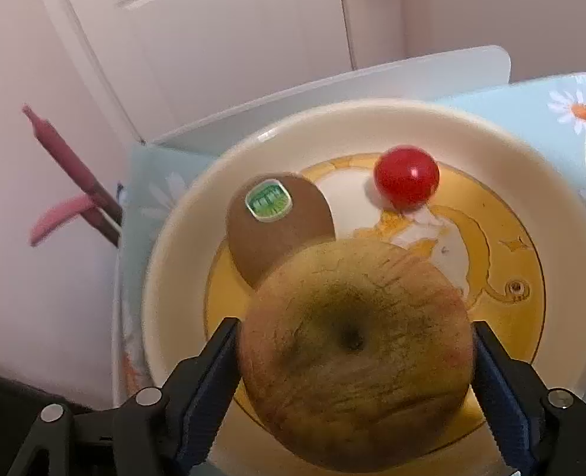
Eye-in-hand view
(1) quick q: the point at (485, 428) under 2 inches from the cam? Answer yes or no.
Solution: no
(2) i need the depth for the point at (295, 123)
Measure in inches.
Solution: 7.8
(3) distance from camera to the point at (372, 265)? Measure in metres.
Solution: 0.094
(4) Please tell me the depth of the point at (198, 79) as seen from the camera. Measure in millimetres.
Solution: 1028
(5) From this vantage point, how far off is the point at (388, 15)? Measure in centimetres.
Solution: 95.3
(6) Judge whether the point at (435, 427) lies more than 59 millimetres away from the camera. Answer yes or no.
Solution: yes
